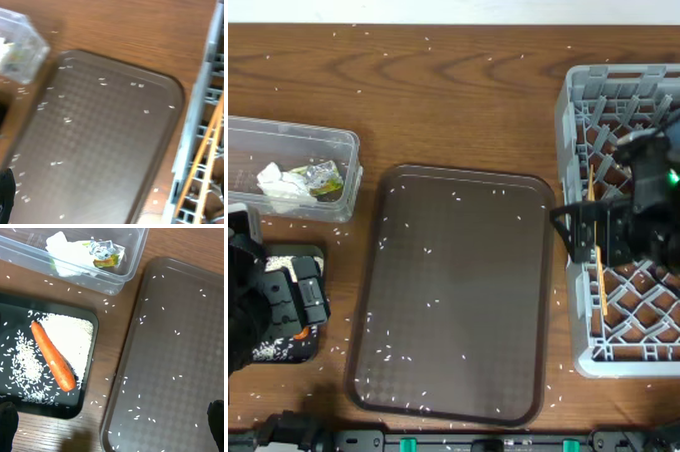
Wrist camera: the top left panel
Query: Range to pixel (141, 77)? (Unit: centimeters) Tell me briefly.
Result: It's about 39.6 centimetres away.
Query: i need the depth for pixel (183, 113)
(Unit: centimeters) Tell me briefly.
Result: I'd say 35.3 centimetres.
Query: Q: distance between pixel (149, 74) and pixel (141, 77)? (Unit: centimeters) Tell me briefly.
Result: 1.6 centimetres
Query: Say the depth of pixel (35, 165). (Unit: centimeters) Tell me briefly.
Result: Close to 41.9 centimetres.
Query: the depth at pixel (149, 74)? (Unit: centimeters) Tell me briefly.
Result: Estimated at 39.2 centimetres.
